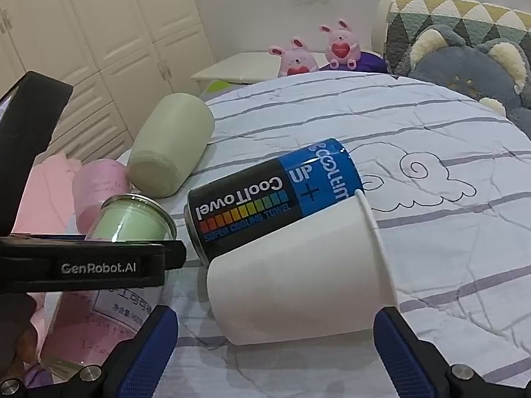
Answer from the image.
The white paper cup at (317, 277) is fixed in place; which horizontal direction should the pink cup at (100, 180) be shifted to reach it?
Right.
is the pink cup at (100, 180) closer to the camera than the white paper cup at (317, 277) or farther? one word please
Farther.
Would you say the white paper cup at (317, 277) is narrower than 0.1 m?
Yes.
Down or up in the picture: which way must the pink cup at (100, 180) go to end up at the white paper cup at (317, 277)?
Down.
